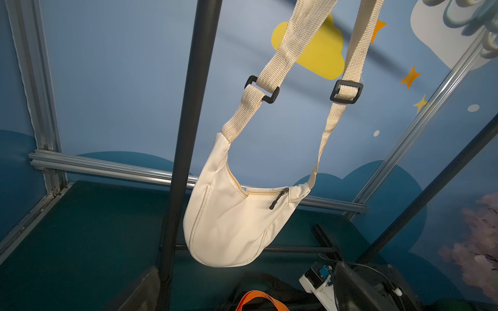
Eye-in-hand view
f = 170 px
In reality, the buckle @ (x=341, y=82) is 3.4 cm wide.
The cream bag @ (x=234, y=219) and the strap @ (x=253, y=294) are 19.1 cm apart.
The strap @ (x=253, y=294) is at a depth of 37.6 cm.
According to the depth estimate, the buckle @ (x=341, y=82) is 21.6 cm from the camera.
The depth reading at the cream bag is 30.0 cm.
